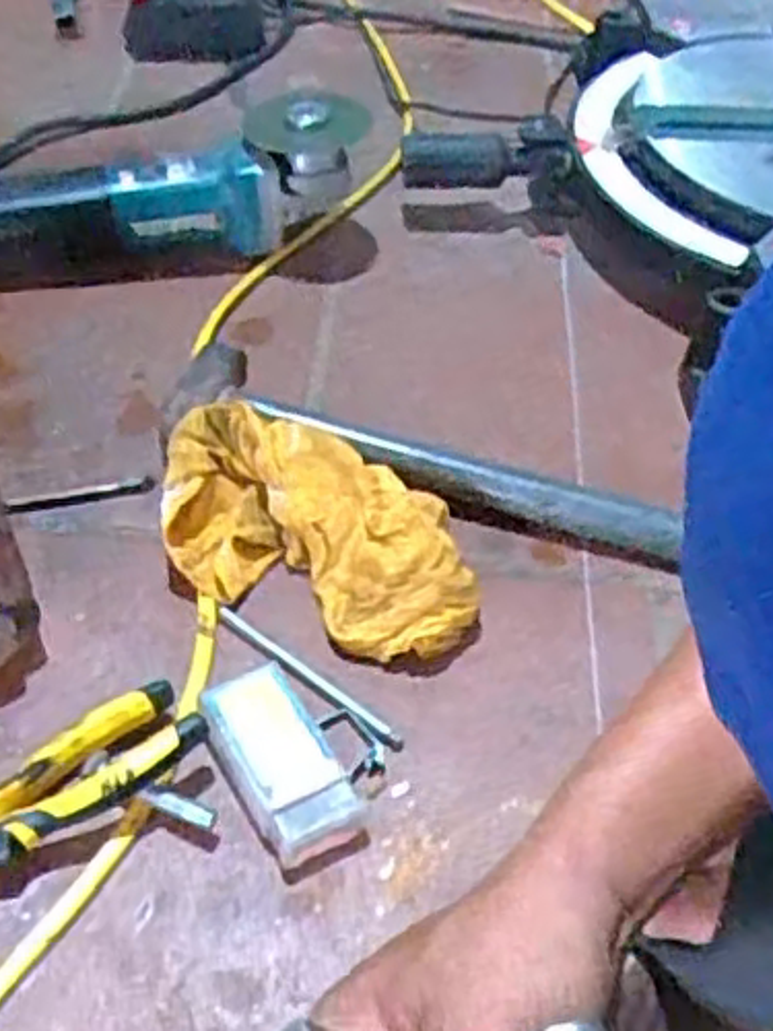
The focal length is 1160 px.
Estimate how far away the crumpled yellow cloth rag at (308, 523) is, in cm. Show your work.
Opposite edges: (162, 476), (479, 606)
Actual span ≈ 18.5 cm
Span in the image = √((479 − 162)² + (606 − 476)²) = 343 px
Distance from the camera = focal length × actual span ÷ span in the image = 1160 × 18.5 ÷ 343 = 62.6 cm
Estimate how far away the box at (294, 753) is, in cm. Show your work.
Opposite edges: (232, 678), (331, 849)
Actual span ≈ 9.2 cm
Span in the image = √((331 − 232)² + (849 − 678)²) = 198 px
Distance from the camera = focal length × actual span ÷ span in the image = 1160 × 9.2 ÷ 198 = 53.9 cm
